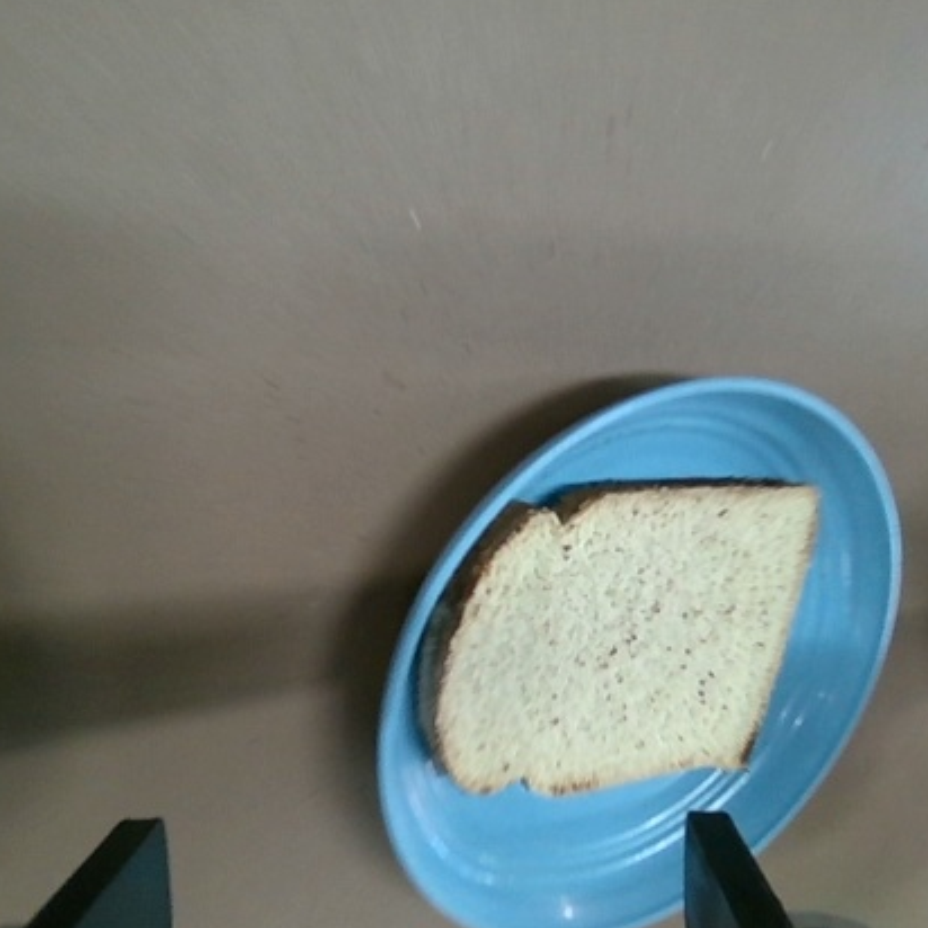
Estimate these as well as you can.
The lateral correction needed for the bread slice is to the right.
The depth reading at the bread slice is 266 millimeters.
